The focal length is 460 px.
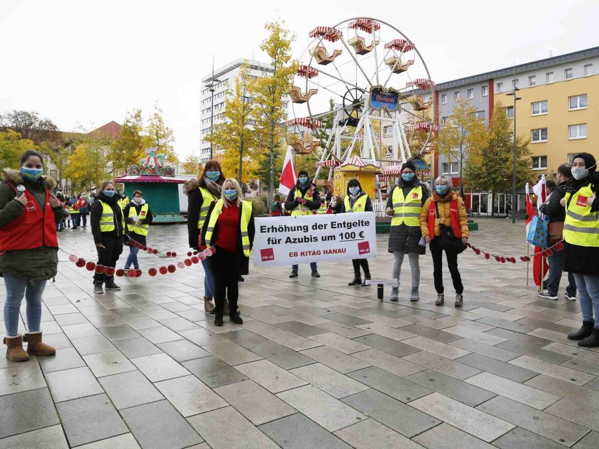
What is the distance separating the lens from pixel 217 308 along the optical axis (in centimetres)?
588

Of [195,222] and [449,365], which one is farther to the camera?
[195,222]

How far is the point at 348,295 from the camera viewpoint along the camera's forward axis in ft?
25.6

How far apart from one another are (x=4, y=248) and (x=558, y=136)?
49.6 meters

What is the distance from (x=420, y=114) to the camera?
40438 millimetres

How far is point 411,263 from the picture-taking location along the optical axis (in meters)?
7.52

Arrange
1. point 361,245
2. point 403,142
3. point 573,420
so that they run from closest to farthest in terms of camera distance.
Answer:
point 573,420 → point 361,245 → point 403,142

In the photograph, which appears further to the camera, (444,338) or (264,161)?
(264,161)

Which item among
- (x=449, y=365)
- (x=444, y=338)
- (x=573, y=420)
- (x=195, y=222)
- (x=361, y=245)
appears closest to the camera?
(x=573, y=420)

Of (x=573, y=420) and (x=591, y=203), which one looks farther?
(x=591, y=203)

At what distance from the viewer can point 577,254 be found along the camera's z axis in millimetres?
4961

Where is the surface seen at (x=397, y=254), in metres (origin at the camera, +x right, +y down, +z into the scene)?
(1.56, 0.47, 7.40)

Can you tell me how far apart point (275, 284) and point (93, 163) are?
56437mm

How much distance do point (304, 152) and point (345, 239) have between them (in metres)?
18.6

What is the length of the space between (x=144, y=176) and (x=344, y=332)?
30.5 meters

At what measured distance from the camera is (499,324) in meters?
5.90

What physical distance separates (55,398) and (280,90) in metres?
29.0

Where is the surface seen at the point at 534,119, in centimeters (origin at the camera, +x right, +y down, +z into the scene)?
(2362, -1058, 4672)

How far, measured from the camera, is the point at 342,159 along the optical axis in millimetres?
27031

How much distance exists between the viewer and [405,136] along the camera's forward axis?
29.8 m

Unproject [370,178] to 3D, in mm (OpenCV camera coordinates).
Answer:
(3847, -2477, 25047)

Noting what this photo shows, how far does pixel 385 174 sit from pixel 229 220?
21122mm

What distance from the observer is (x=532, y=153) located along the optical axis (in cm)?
4622
